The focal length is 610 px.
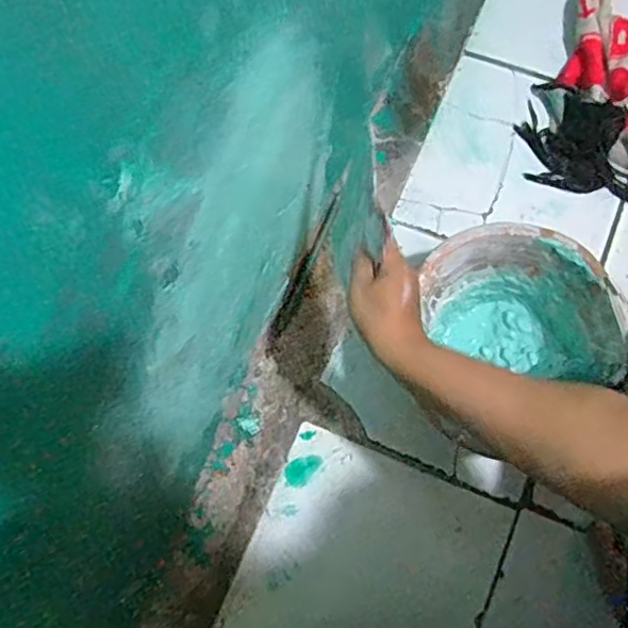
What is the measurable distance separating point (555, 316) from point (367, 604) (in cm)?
42.6

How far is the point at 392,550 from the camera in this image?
773 millimetres

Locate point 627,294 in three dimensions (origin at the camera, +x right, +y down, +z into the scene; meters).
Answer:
(0.431, -0.027, 0.790)

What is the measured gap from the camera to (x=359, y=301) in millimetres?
551

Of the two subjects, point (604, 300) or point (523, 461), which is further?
point (604, 300)

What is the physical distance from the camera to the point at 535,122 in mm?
851

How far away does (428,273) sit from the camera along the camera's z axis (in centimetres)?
66.5

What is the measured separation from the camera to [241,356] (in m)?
0.753

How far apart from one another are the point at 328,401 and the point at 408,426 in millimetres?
111

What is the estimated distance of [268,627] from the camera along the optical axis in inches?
30.57

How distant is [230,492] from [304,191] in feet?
1.307

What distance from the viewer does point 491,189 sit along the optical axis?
846 mm

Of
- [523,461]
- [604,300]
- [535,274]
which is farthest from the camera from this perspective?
[535,274]

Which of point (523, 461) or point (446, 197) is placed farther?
point (446, 197)

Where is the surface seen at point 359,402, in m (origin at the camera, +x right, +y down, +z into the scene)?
(0.061, 0.117, 0.805)

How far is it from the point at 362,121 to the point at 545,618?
685mm

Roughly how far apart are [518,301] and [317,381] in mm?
286

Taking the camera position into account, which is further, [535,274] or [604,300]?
[535,274]

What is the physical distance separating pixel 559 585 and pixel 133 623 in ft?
1.694

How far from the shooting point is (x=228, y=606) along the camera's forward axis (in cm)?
79.1

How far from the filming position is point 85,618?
0.769m

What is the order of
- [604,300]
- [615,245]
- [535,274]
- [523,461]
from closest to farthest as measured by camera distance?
[523,461], [604,300], [535,274], [615,245]

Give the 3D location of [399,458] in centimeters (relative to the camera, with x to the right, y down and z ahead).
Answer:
(11.2, 18.6, 78.6)
